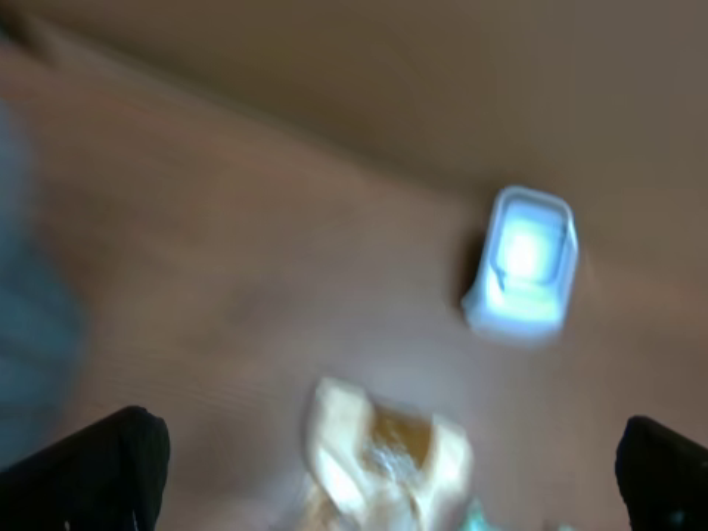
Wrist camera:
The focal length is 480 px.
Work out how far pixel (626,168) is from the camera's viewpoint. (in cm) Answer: 47.3 centimetres
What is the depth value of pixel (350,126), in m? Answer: 0.543 metres
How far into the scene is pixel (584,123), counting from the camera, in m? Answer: 0.434 metres
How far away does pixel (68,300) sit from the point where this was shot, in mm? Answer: 449 millimetres
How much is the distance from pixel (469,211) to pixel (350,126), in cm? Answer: 17.0 centimetres
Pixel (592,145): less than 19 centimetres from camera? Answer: no
